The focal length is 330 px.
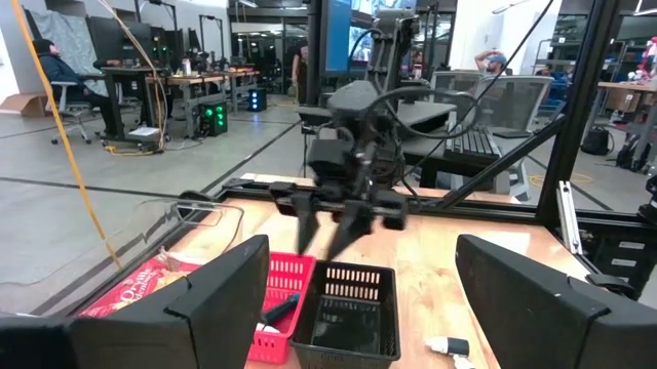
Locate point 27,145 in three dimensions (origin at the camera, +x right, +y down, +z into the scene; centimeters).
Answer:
(-362.8, -51.4, 392.3)

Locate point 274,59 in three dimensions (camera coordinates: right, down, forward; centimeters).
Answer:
(-90.6, -205.1, 530.2)

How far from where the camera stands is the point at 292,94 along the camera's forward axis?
5491 mm

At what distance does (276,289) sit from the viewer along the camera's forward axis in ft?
1.565

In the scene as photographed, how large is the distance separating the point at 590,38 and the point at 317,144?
550mm

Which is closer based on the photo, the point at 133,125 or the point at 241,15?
the point at 133,125

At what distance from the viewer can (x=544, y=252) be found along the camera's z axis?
612 millimetres

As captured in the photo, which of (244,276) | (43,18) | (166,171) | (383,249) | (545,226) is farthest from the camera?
(43,18)

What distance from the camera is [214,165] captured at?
11.293 ft

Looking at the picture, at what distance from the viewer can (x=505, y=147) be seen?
1.100 metres

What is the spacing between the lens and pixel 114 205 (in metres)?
2.542

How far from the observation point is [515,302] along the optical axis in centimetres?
7.7

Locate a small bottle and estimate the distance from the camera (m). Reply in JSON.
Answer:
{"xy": [279, 306], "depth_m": 0.446}

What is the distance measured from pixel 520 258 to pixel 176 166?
371.8 centimetres

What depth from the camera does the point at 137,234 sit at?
21.10 inches

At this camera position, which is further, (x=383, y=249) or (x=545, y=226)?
(x=545, y=226)

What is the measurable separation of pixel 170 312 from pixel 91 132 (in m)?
5.355

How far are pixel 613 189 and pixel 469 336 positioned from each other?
3.591m
